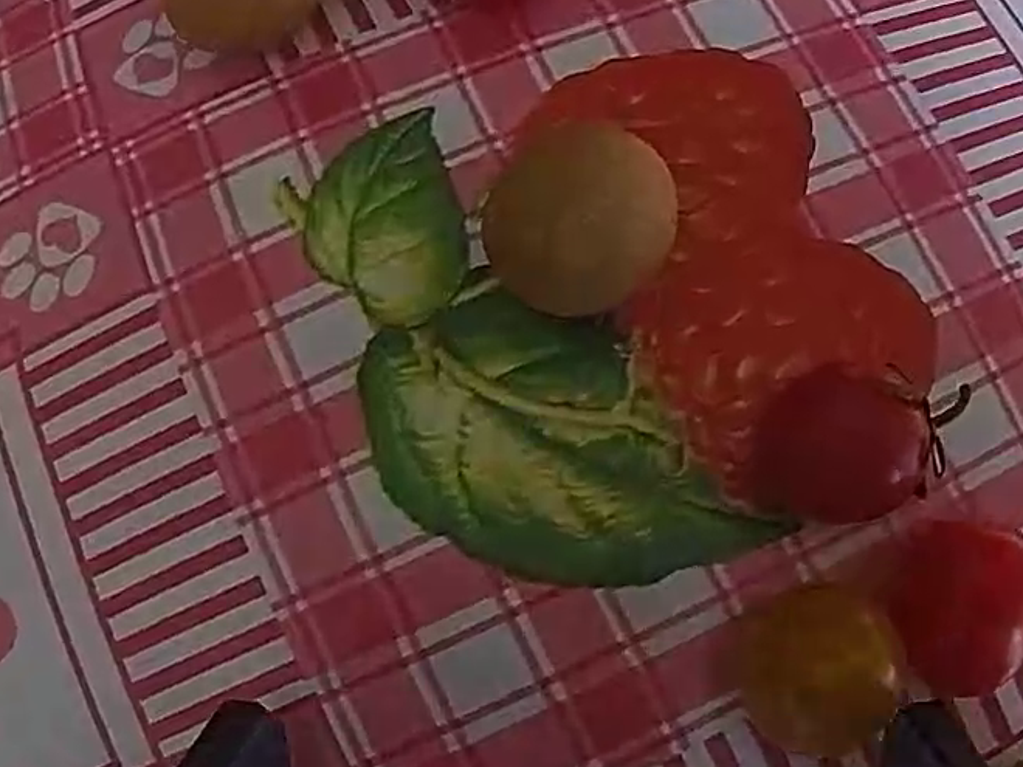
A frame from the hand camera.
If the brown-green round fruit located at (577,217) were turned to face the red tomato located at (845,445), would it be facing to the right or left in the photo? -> right
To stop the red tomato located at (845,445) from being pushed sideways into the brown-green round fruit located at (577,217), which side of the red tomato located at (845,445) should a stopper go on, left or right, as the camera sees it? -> left
